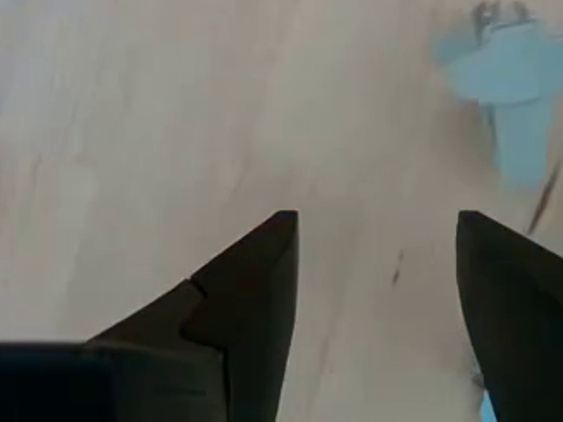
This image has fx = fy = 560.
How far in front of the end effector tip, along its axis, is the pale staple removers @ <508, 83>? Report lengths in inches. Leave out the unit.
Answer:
1.7
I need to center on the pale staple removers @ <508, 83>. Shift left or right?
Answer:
right
